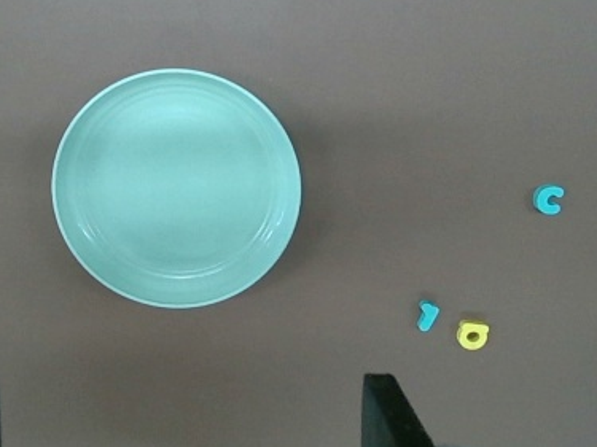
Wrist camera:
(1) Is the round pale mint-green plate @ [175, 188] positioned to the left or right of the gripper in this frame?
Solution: Left
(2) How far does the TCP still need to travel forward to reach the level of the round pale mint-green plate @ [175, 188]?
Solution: Around 349 millimeters
